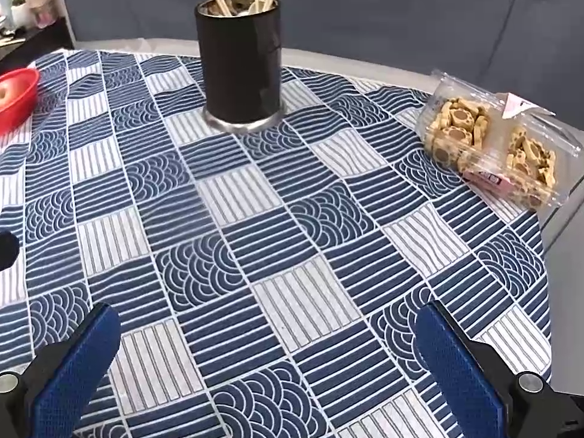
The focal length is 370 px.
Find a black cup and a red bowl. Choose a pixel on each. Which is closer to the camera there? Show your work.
Black cup: pixel (239, 46), depth ≈ 39.2 cm
Red bowl: pixel (6, 119), depth ≈ 48.9 cm
Depths: 39.2 < 48.9
Closer: black cup
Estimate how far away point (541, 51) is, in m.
0.43
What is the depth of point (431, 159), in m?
0.43
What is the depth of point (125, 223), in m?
0.38
